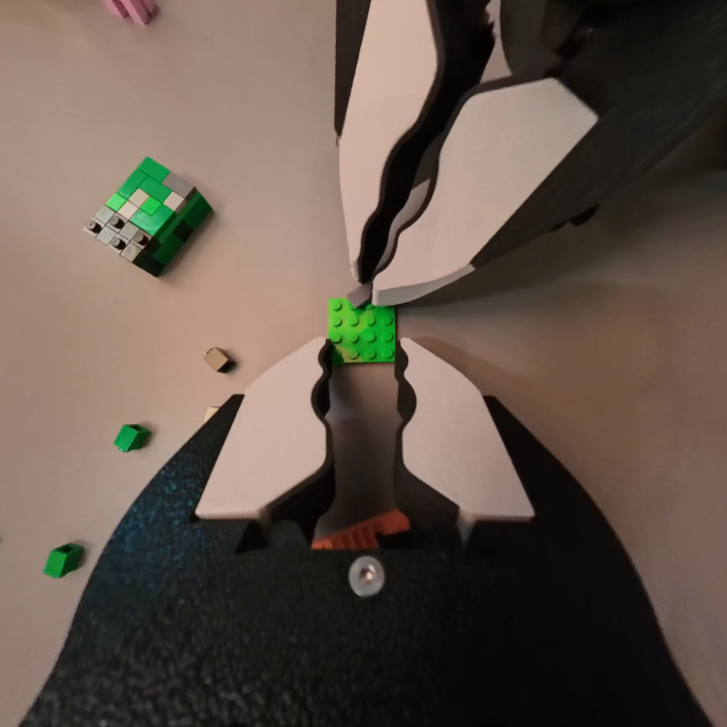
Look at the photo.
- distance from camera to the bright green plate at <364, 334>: 0.146 meters.
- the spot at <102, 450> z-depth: 0.148 meters.
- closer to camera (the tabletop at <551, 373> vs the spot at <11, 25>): The tabletop at <551, 373>.
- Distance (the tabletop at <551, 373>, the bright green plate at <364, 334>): 0.089 meters.
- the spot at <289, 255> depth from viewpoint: 0.159 meters.
